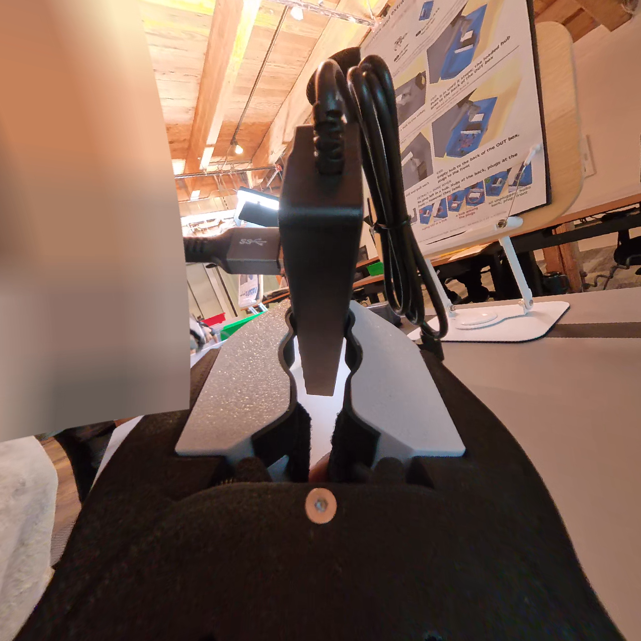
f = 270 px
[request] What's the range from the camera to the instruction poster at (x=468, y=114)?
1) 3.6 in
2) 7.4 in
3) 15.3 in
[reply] 3
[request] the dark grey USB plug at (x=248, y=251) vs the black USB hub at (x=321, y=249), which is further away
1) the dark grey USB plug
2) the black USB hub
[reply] 1
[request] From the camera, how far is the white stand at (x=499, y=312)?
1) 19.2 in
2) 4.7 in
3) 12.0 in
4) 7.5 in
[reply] 1
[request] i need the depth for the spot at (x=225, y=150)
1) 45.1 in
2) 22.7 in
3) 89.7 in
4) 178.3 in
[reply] 4
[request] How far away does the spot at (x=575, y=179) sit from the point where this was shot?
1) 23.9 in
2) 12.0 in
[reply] 2
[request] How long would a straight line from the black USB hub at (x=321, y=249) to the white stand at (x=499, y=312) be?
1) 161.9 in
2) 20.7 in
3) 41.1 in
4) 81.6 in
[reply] 2
